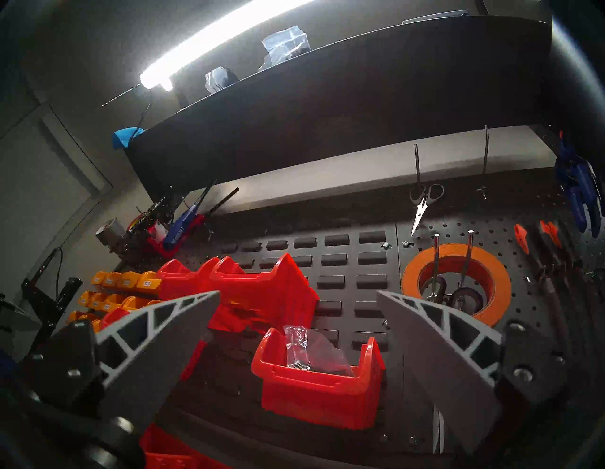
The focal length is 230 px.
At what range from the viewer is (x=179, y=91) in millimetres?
1069

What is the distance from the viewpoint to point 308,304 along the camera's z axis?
1.186ft

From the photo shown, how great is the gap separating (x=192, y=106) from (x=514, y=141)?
1055mm

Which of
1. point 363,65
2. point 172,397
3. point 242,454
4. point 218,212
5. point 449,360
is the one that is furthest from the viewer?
point 218,212

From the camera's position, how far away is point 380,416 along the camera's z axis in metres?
0.25

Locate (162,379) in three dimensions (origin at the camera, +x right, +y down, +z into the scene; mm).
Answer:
(-45, 49, 68)

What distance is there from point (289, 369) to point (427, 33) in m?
0.67

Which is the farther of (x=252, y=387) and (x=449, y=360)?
(x=252, y=387)

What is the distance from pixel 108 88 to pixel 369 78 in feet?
8.87

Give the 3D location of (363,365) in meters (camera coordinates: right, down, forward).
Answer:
(0.050, 0.102, 0.167)

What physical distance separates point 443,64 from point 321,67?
0.967 ft

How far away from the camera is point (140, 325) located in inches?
2.80

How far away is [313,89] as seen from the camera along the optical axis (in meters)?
0.57

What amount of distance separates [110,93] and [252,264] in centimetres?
272.1

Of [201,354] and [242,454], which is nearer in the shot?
[242,454]

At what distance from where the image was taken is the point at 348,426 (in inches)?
6.14

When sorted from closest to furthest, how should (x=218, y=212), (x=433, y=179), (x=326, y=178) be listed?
1. (x=433, y=179)
2. (x=326, y=178)
3. (x=218, y=212)

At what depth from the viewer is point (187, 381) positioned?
0.38m

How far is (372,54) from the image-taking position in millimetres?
482

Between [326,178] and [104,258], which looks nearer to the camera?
[326,178]

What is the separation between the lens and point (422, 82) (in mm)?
504

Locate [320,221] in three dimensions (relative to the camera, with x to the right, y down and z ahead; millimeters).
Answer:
(51, -26, 546)

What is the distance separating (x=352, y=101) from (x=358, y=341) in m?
0.57
